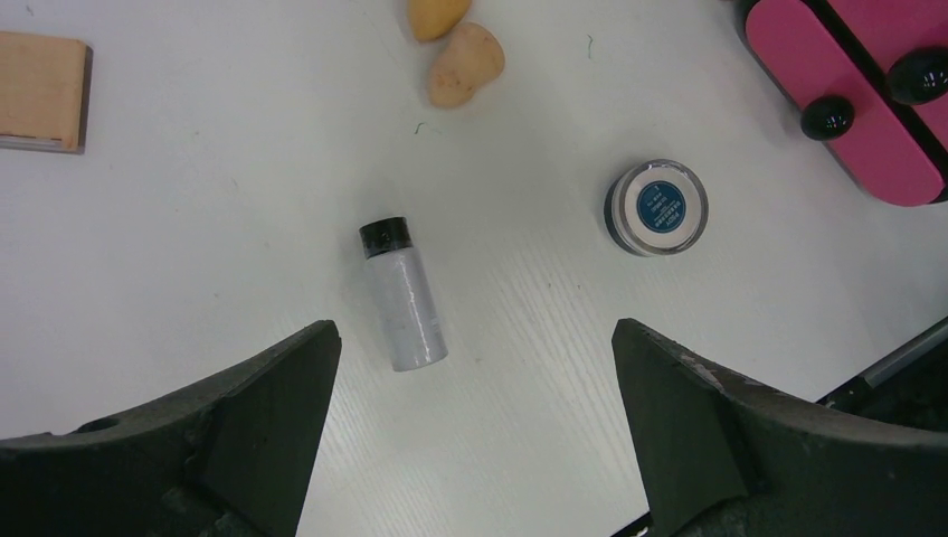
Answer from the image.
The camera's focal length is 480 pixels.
With pixel x growing to the right, is the gripper's x-coordinate larger or smaller than the round silver compact's in the camera image?

smaller

Suppose the round silver compact and a cup placed at the exact middle of the image trade positions. Which way does the round silver compact travel, right or left?

left

Going by the picture, should the black knob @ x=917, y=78 be shifted right or left to make it more off-centre?

right

In the camera view, is neither 'the gripper is right of the black knob' nor 'the black knob is left of the gripper' false?

no

